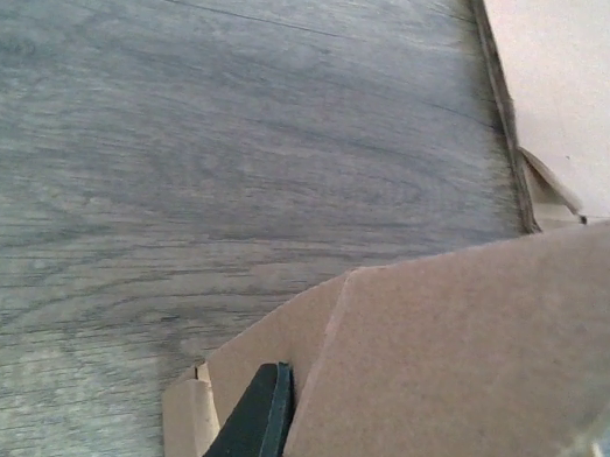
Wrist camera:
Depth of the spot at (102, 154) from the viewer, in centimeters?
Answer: Approx. 20.7 centimeters.
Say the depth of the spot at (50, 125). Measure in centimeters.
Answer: Approx. 20.1 centimeters.
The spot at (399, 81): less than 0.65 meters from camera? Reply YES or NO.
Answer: YES.
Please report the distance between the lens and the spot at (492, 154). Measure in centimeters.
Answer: Approx. 32.9 centimeters.
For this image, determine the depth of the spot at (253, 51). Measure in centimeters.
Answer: Approx. 26.3 centimeters.
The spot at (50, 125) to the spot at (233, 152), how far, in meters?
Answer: Approx. 0.086 meters.
